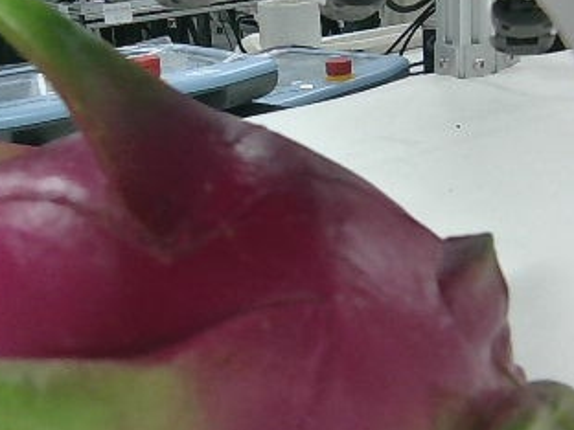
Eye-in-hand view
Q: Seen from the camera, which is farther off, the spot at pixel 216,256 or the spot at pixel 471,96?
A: spot at pixel 471,96
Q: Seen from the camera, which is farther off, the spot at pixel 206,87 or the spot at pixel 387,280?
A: spot at pixel 206,87
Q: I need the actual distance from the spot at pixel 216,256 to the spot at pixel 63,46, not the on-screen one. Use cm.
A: 4.6
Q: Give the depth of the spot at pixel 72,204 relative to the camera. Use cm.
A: 14.8
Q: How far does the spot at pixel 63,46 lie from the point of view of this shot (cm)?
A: 14.8
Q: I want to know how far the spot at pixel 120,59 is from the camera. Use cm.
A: 15.4
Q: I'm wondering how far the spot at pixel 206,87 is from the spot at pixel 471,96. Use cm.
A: 20.1
